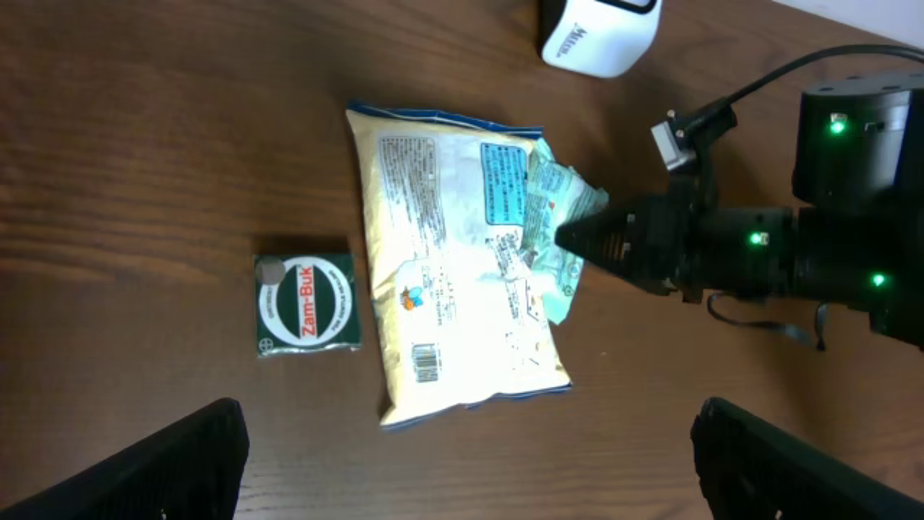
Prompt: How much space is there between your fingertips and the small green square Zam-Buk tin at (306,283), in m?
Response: 0.223 m

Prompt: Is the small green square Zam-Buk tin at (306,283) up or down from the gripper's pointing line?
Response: down

